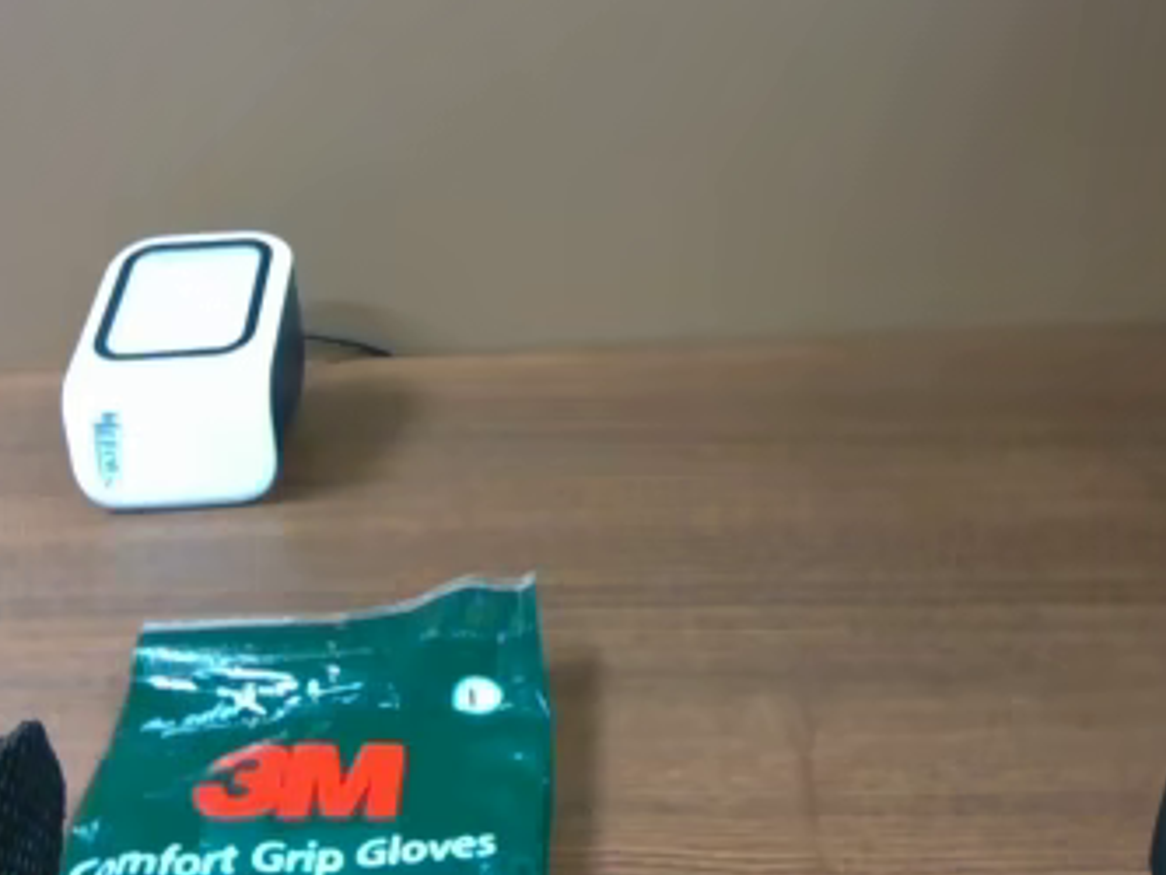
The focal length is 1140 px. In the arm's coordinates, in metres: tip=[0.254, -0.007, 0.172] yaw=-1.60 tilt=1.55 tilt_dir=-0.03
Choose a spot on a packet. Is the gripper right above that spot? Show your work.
Packet: at (306, 866)
Where the gripper would land: below the image
Error right in the image ≈ -0.086 m
Error up in the image ≈ 0.140 m
Image right, in the arm's axes = (cos(yaw), sin(yaw)) = (cos(-1.60), sin(-1.60)) = (-0.029, -1.000)
Image up, in the arm's axes = (-sin(yaw), cos(yaw)) = (1.000, -0.029)
Move = error right × image right + error up × image up = -0.086 × (-0.029, -1.000) + 0.140 × (1.000, -0.029) = (0.142, 0.082) m
Goal = tip + move = (0.254, -0.007) + (0.142, 0.082) = (0.396, 0.075) m
Distance to move = √(0.142² + 0.082²) = 0.164 m
Lined up (within 0.02 m)? 0.164 ≥ 0.02, so no
